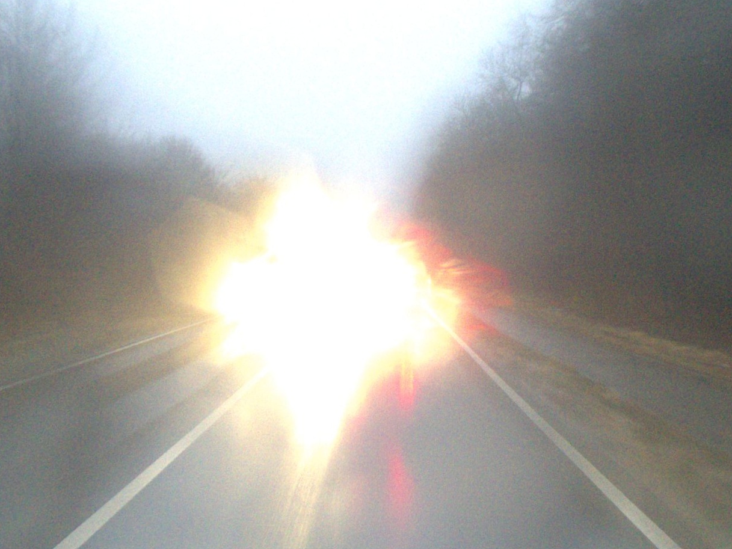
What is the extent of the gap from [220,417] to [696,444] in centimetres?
462

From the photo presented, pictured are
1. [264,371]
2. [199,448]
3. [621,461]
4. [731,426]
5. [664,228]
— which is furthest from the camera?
[664,228]

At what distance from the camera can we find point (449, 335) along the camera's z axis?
69.9 ft

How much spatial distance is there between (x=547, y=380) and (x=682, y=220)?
19.4 metres

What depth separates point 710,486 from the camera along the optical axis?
6.98 meters

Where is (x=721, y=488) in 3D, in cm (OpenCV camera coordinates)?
(256, 147, 694)

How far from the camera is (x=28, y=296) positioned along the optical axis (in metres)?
30.6

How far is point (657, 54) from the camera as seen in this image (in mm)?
25074

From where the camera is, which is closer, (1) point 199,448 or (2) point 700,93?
(1) point 199,448

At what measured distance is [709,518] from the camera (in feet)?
20.6

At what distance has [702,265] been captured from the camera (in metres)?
31.1

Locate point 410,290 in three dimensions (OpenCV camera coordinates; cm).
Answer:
(98, 34, 2144)

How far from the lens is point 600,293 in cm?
4379

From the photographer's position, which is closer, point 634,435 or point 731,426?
point 634,435

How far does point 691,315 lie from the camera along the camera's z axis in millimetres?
29077

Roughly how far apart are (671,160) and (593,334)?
11.4m

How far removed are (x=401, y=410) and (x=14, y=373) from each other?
8.63m

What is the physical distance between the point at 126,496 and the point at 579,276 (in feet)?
140

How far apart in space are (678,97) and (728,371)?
15897 millimetres

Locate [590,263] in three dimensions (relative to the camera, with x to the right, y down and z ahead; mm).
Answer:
(9956, -446, 42692)

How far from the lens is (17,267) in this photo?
3018 cm

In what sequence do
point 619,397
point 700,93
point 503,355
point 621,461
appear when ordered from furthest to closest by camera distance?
point 700,93 → point 503,355 → point 619,397 → point 621,461
